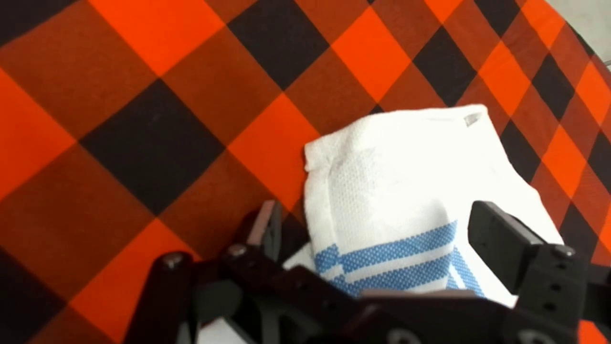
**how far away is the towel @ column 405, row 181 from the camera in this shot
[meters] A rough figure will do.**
roughly 0.17 meters

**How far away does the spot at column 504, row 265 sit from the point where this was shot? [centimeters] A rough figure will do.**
roughly 13 centimeters

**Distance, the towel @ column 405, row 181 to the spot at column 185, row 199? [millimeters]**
roughly 102 millimeters

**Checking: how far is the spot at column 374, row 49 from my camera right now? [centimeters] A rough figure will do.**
roughly 20 centimeters

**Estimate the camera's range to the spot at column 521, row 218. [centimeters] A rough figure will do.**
roughly 22 centimeters

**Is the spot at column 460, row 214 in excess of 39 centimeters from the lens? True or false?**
false

